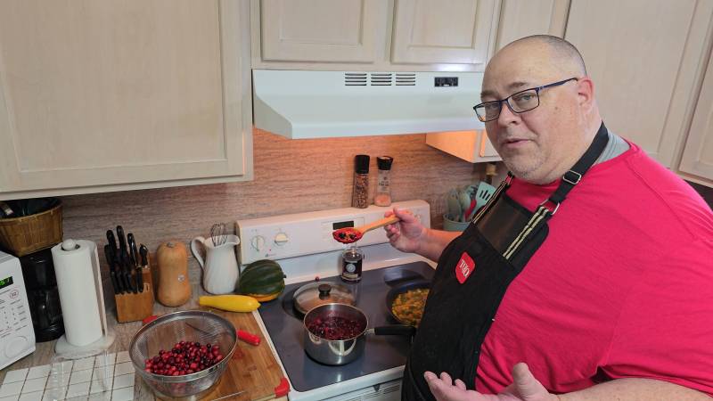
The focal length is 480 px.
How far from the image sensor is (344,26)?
128cm

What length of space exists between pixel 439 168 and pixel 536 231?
103 centimetres

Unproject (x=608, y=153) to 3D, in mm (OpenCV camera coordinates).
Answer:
(532, -99, 1009)

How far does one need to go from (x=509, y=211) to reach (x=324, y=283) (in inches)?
29.8

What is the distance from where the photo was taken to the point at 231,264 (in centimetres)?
165

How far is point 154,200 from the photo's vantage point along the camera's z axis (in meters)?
1.59

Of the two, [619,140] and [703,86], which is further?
[703,86]

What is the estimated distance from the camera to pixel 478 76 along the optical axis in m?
1.48

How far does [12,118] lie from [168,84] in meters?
0.34

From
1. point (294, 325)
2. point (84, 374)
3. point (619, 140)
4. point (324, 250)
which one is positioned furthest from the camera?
point (324, 250)

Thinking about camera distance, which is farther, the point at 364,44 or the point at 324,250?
the point at 324,250

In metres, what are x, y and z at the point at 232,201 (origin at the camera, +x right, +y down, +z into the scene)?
(-0.44, 0.00, 1.70)

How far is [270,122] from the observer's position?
1.20 m

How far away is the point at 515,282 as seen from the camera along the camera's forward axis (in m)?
1.03

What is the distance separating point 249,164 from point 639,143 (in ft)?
4.62

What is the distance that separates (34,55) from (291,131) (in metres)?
0.57

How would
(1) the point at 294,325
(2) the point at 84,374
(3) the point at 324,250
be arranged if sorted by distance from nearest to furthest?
(2) the point at 84,374
(1) the point at 294,325
(3) the point at 324,250

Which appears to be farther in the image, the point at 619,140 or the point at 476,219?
the point at 476,219

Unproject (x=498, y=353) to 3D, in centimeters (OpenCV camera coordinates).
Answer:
(31, 34, 105)

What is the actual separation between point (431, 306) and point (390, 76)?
0.66 meters

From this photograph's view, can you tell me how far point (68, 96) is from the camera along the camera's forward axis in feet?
3.54

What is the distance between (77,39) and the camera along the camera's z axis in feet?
3.45

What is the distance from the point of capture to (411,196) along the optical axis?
6.67 feet
